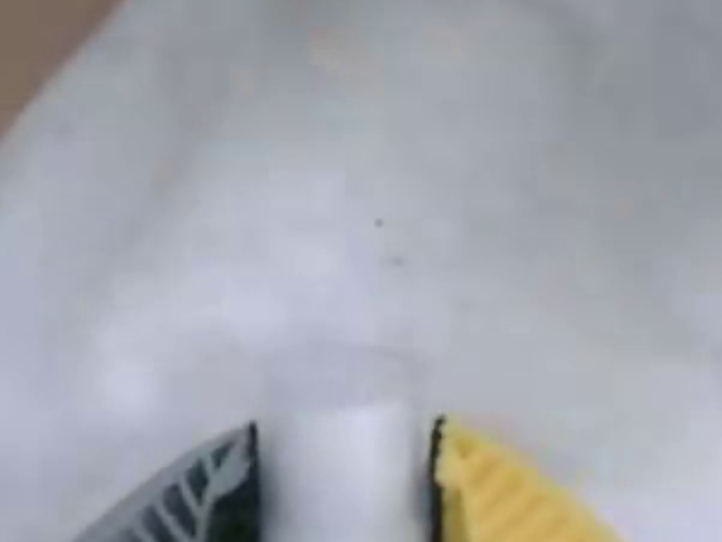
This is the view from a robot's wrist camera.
Report the depth value at point (x=233, y=370). Use cm.
14.4 centimetres

Point (x=552, y=109) closer than 30 centimetres to the lens?
yes

Please estimate how far point (x=233, y=370) lies from point (x=277, y=380). Use cm.
0.6 centimetres

